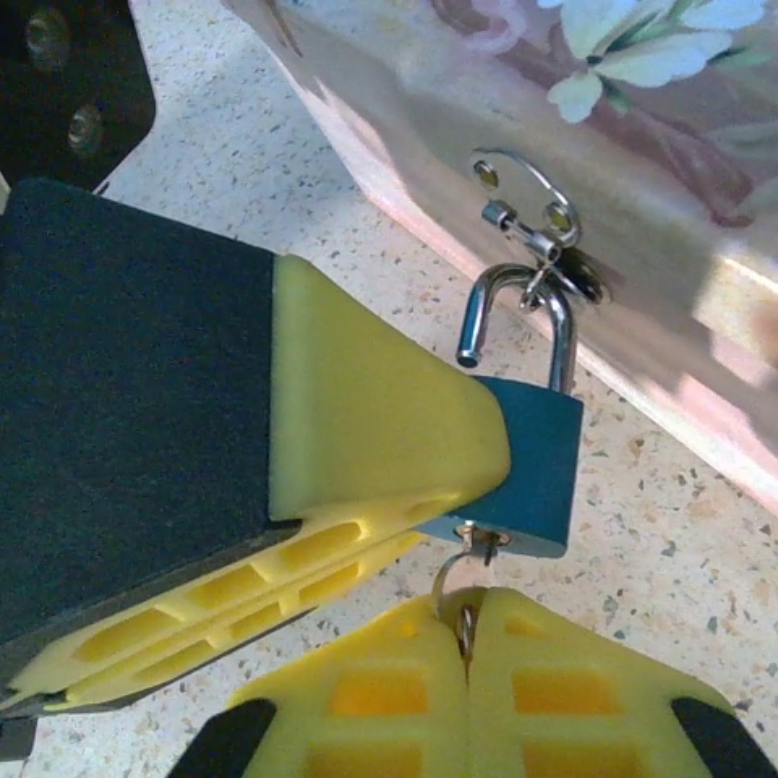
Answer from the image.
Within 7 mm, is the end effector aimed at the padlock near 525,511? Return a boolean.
False

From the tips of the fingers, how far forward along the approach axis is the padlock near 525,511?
The padlock near 525,511: 0.8 cm.

